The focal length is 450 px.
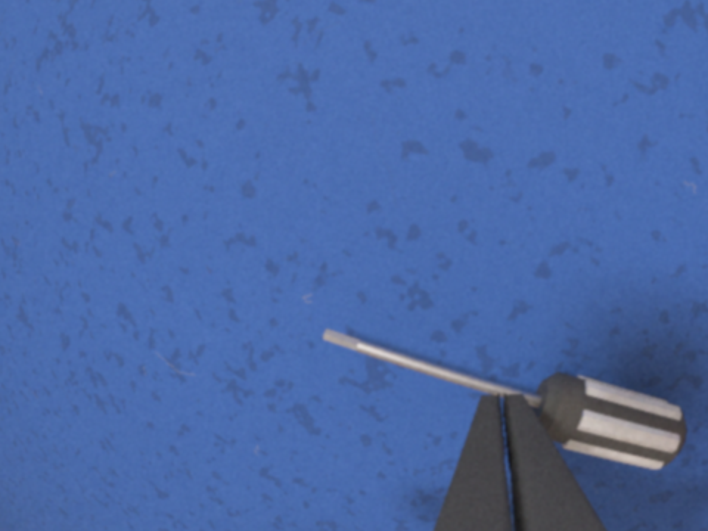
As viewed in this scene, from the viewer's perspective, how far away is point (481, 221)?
11.1 cm

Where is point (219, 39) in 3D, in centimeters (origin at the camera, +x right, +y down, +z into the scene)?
(-4.3, -6.6, 11.9)

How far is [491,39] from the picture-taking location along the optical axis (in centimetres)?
9.7

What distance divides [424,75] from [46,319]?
198mm

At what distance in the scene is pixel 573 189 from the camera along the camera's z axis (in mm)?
101

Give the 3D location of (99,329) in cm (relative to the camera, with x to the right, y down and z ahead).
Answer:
(-11.0, 2.4, 17.1)

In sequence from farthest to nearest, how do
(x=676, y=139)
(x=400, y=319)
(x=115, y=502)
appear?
1. (x=115, y=502)
2. (x=400, y=319)
3. (x=676, y=139)

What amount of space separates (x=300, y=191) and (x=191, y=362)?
0.079 meters

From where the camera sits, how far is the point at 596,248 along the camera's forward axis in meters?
0.104

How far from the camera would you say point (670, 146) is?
90 millimetres

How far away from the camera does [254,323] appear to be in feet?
0.469

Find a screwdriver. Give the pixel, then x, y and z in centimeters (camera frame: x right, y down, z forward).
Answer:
(571, 409), at (5.4, 3.7, 10.0)

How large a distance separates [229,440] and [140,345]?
51 mm

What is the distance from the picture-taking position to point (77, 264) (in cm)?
16.4

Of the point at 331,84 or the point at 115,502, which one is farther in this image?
the point at 115,502

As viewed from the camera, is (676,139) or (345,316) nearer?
(676,139)

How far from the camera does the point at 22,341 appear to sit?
20.0 centimetres

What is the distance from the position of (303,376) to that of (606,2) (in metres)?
0.141
